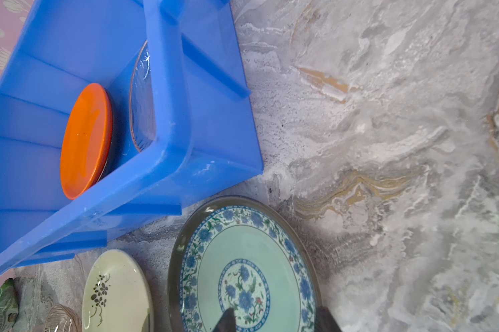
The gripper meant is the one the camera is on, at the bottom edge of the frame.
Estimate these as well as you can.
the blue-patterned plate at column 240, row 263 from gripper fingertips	102 millimeters.
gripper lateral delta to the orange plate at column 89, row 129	267 millimeters to the left.
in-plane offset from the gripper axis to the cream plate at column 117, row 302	194 millimeters to the left; 155 millimeters down.
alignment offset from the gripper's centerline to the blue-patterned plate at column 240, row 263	27 millimeters to the left; 49 millimeters down.
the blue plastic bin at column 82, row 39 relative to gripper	227 millimeters to the left; 119 millimeters up; 259 millimeters forward.
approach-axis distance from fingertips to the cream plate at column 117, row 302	134 millimeters.
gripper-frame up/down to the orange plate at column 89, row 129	16 millimeters up.
